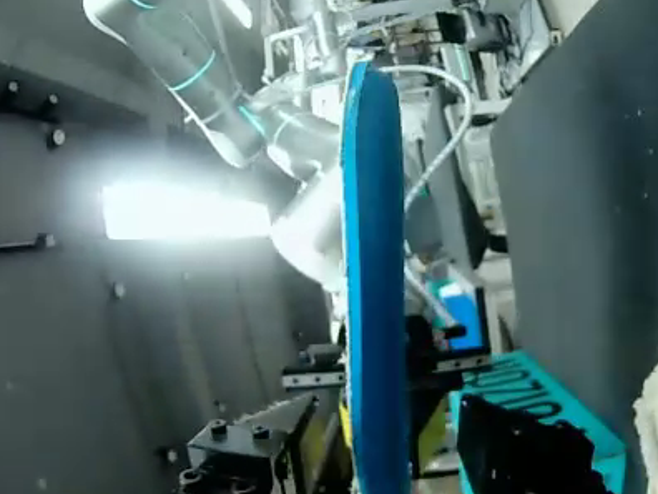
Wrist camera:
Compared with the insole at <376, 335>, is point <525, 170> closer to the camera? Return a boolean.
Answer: False
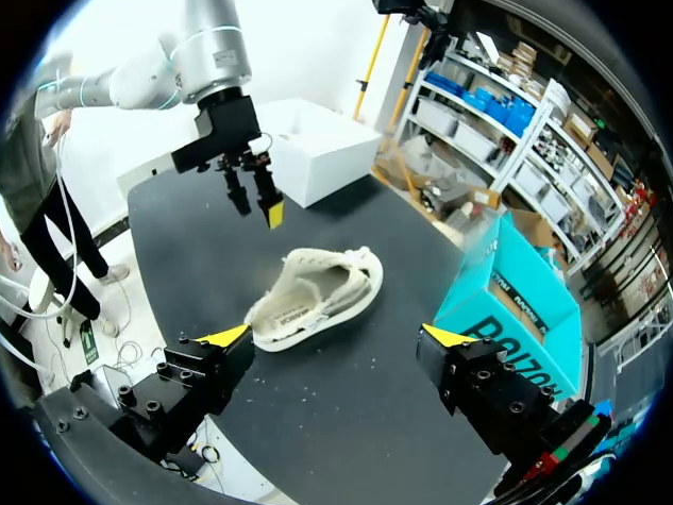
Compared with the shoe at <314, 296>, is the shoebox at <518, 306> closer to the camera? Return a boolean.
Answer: False
